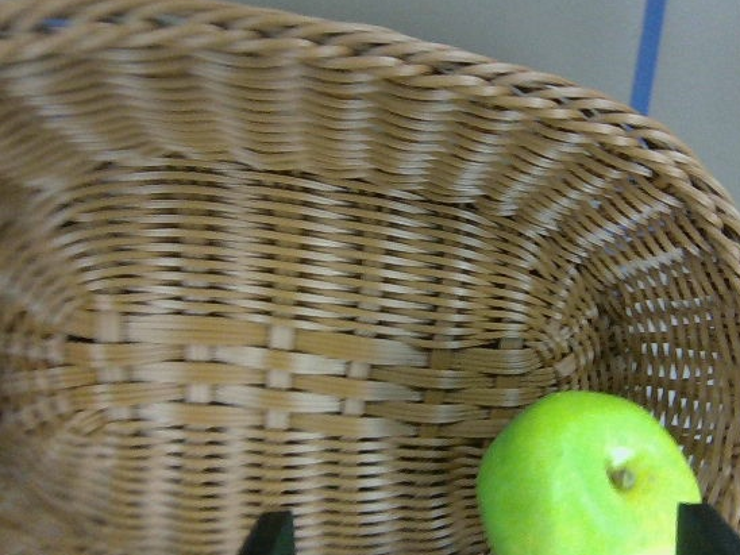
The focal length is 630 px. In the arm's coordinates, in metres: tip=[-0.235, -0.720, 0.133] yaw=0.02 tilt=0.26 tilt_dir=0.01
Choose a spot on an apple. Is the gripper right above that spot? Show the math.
Apple: at (598, 463)
Where the gripper would land: (396, 402)
Error right in the picture ≈ 0.065 m
Error up in the picture ≈ -0.014 m
Picture right, in the arm's axes = (cos(yaw), sin(yaw)) = (cos(0.02), sin(0.02)) = (1.000, 0.020)
Picture up, in the arm's axes = (-sin(yaw), cos(yaw)) = (-0.020, 1.000)
Move = error right * picture right + error up * picture up = 0.065 * (1.000, 0.020) + (-0.014) * (-0.020, 1.000) = (0.065, -0.013) m
Goal = tip + move = (-0.235, -0.720) + (0.065, -0.013) = (-0.170, -0.733) m
Distance to move = sqrt(0.065^2 + (-0.013)^2) = 0.066 m
Lined up (within 0.02 m)? 0.066 >= 0.02, so no
